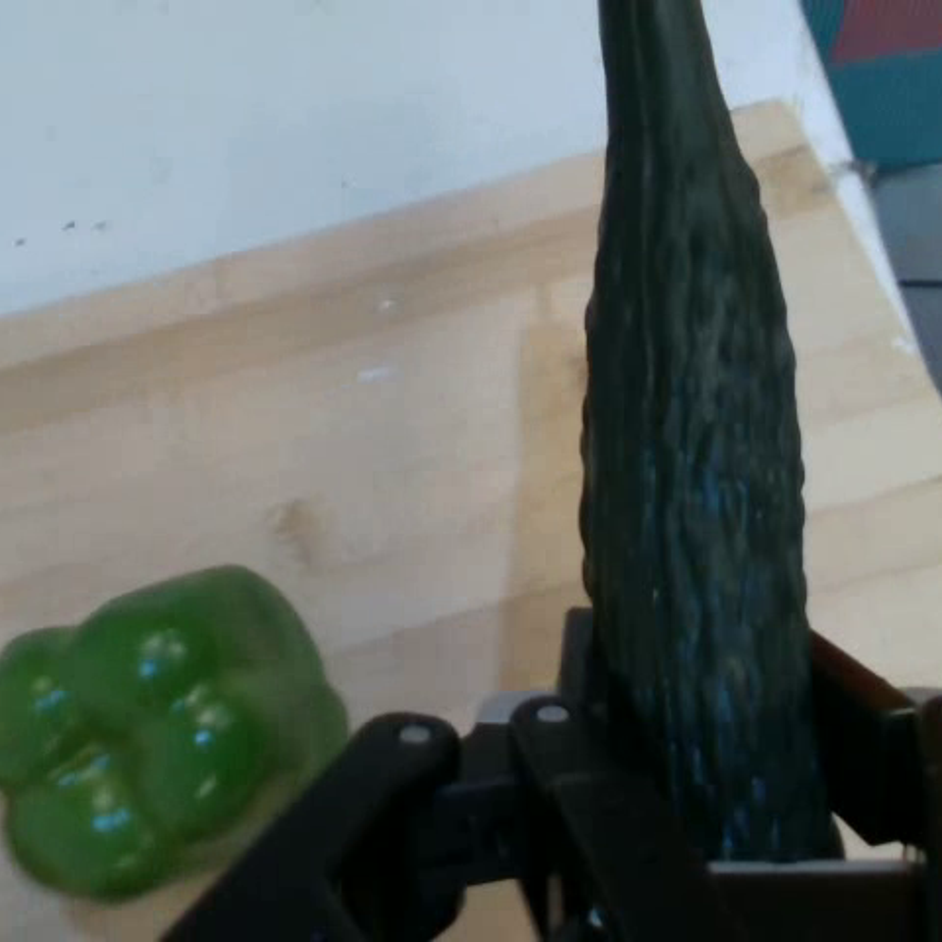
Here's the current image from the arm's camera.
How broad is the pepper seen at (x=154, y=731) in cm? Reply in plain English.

It measures about 7.9 centimetres.

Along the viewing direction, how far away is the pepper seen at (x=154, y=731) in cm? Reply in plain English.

Maybe 24.4 centimetres.

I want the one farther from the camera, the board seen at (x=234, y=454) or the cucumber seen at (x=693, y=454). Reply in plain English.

Probably the board.

